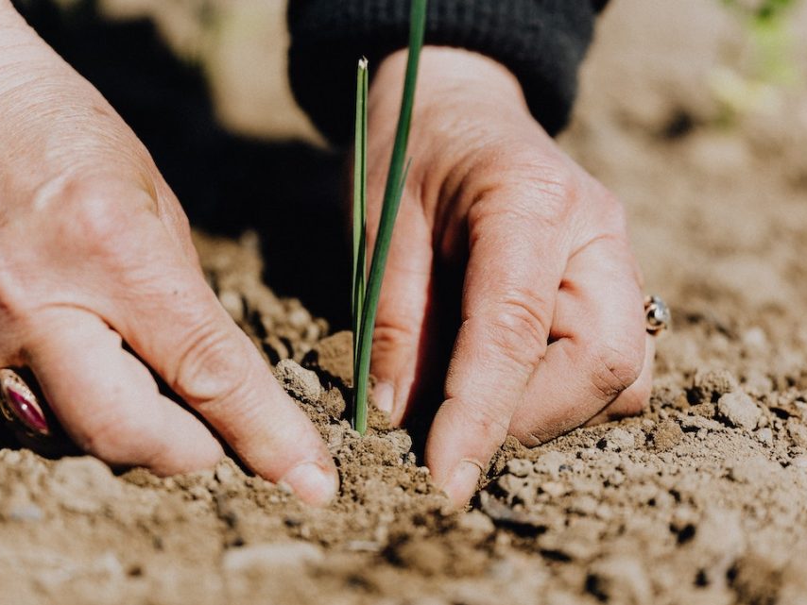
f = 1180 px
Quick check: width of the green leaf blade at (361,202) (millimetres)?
3 mm

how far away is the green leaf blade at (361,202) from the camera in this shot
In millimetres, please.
268 mm

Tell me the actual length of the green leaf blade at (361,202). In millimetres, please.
69 mm

